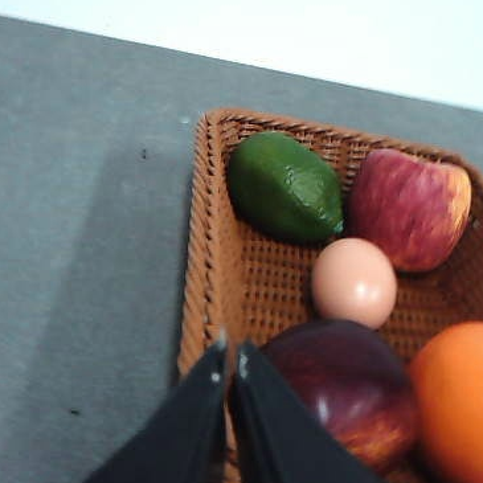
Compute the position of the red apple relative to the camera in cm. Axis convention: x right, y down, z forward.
(9.7, -0.5, 34.1)

